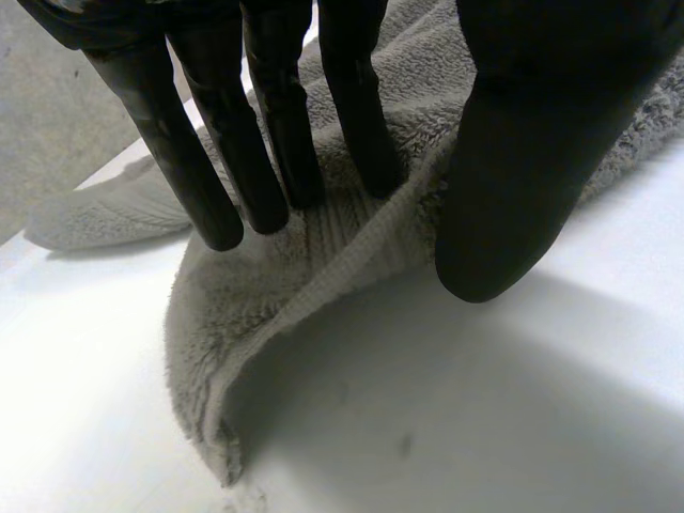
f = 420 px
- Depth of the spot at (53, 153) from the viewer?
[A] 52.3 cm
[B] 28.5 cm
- A
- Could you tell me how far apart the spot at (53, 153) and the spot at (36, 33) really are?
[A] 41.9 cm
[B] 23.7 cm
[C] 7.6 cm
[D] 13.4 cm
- D
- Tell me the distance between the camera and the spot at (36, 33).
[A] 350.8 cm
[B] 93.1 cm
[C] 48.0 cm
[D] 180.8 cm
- C
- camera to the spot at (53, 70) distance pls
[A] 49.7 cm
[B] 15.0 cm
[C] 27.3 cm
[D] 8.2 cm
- A
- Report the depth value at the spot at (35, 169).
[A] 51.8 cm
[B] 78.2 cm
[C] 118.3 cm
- A
